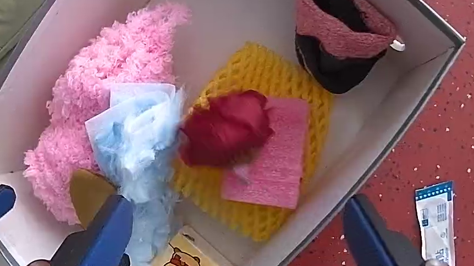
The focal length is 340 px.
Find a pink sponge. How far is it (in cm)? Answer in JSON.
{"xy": [277, 161], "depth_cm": 20.5}
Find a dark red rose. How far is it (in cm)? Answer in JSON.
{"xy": [225, 127], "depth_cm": 18.1}
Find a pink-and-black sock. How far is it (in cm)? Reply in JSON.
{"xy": [338, 33], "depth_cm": 18.0}
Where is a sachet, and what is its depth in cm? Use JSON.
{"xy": [434, 220], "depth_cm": 22.1}
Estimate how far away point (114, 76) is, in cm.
19.5
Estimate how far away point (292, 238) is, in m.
0.172
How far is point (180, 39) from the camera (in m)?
0.264
